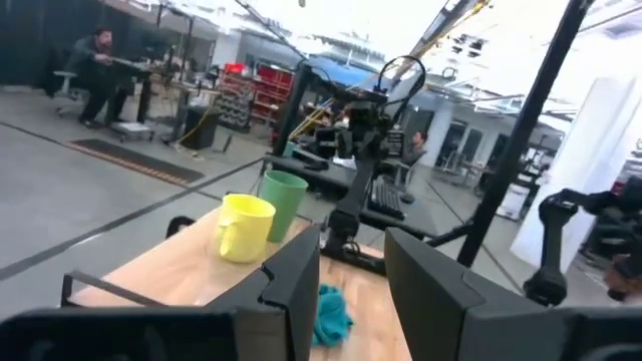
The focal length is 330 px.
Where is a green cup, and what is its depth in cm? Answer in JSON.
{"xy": [282, 191], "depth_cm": 62.2}
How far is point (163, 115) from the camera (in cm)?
404.2
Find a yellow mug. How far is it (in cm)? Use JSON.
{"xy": [246, 216], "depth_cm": 48.7}
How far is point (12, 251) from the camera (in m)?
1.57
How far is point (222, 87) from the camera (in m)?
4.54
